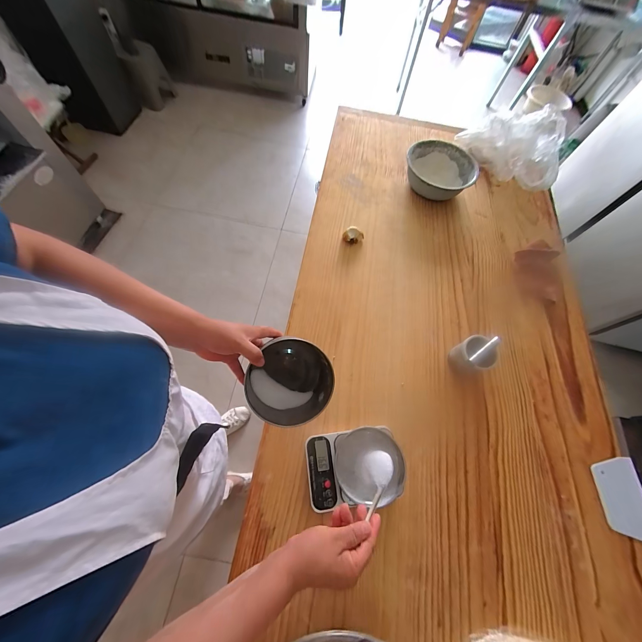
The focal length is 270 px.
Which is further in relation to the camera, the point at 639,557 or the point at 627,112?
the point at 627,112

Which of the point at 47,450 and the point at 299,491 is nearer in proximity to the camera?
the point at 47,450

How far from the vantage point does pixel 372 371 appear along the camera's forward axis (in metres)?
0.62

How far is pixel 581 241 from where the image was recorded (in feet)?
5.32

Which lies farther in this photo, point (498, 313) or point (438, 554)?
point (498, 313)

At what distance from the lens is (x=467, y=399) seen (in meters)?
0.61

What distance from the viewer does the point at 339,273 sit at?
712 millimetres

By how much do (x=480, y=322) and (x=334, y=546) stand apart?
58.5 centimetres

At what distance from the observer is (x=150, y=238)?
1.65 metres

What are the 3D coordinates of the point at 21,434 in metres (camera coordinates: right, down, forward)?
(-0.184, 0.070, 0.168)

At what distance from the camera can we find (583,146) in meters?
1.36

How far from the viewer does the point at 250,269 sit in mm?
1514

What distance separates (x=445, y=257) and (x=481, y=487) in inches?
21.29

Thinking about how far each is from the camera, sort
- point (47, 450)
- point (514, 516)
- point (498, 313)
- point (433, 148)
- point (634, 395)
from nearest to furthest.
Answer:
point (47, 450)
point (514, 516)
point (498, 313)
point (433, 148)
point (634, 395)

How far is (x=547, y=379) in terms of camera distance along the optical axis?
631 mm

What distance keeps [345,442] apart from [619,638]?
1.763 ft

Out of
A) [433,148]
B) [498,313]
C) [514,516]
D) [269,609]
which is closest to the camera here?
[269,609]

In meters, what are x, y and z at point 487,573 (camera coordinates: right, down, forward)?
(0.300, 0.454, 0.492)

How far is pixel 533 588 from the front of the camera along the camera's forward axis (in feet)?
1.60

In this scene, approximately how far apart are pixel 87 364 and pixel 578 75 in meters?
3.00

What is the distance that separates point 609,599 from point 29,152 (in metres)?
2.15

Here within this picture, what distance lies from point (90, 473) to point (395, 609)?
553mm

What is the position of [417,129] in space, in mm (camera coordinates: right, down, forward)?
(350, -690, 987)
